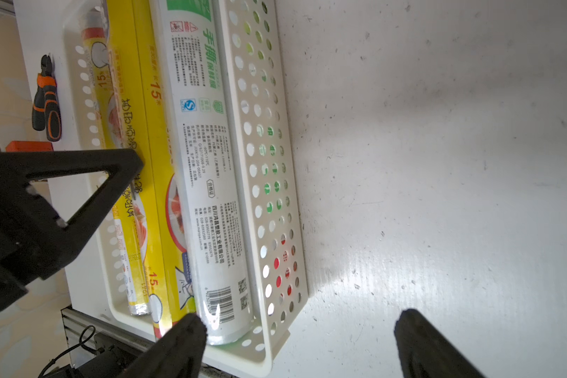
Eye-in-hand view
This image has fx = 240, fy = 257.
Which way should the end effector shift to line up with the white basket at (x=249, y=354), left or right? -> Left
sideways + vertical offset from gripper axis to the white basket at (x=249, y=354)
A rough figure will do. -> 35 millimeters to the left, 104 millimeters down
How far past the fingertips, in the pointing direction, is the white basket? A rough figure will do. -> About 54 millimeters
